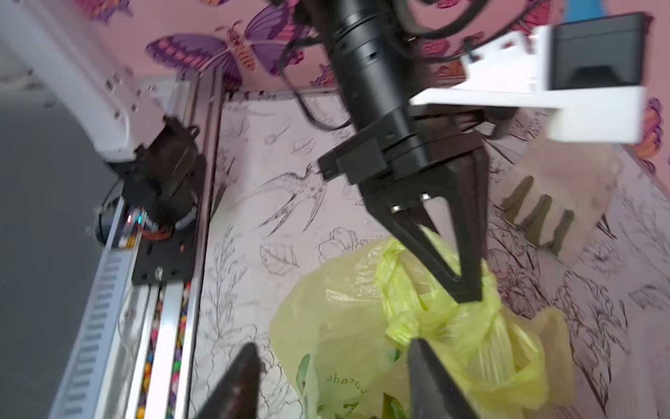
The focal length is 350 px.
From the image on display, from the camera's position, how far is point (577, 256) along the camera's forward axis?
1.598 feet

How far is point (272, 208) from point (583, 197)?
1.545 ft

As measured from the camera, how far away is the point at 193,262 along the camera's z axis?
461mm

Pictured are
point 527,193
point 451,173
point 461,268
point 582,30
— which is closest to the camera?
point 582,30

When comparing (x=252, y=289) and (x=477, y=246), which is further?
(x=252, y=289)

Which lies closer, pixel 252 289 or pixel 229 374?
pixel 229 374

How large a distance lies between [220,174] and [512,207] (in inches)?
17.69

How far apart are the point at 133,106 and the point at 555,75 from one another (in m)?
0.370

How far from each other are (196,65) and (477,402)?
699mm

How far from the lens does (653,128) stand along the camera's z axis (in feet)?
1.917

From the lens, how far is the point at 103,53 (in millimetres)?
315

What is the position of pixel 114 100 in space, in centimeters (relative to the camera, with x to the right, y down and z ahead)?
(-21.6, -10.0, 32.8)

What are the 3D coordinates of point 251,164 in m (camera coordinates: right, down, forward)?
(-0.138, -0.072, 0.562)

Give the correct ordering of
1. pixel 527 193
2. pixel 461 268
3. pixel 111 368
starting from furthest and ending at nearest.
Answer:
pixel 527 193 > pixel 111 368 > pixel 461 268

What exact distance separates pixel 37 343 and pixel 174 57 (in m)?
0.481

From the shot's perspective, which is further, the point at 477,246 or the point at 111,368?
the point at 111,368

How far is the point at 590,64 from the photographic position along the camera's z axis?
128mm

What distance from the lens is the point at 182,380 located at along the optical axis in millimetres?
398

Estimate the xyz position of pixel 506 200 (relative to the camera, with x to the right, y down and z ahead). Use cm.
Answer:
(25.8, -1.6, 52.2)

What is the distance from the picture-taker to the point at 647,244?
0.502 meters

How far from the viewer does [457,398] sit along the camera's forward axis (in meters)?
0.077

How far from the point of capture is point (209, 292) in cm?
44.9

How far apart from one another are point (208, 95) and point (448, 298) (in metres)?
0.590
